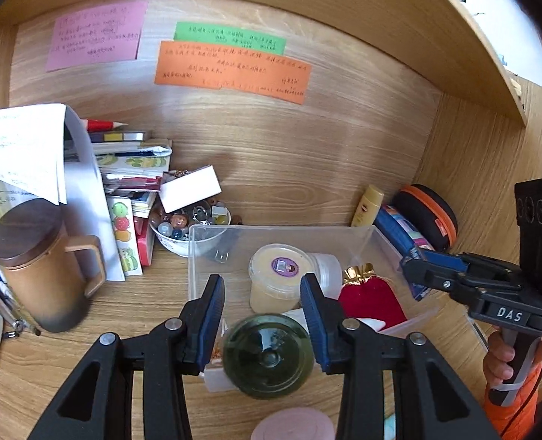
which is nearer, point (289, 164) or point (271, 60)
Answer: Point (271, 60).
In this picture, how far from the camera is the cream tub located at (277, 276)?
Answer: 215 millimetres.
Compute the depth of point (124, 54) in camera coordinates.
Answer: 187 millimetres.
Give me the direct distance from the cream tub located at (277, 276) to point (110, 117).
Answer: 292 millimetres.
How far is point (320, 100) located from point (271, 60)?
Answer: 98 millimetres.
